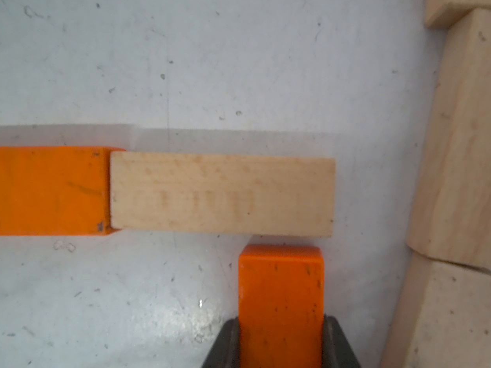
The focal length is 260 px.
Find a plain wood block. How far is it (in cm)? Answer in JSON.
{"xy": [223, 195], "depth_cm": 8.9}
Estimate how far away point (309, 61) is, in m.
0.098
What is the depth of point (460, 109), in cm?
8.5
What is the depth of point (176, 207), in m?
0.090
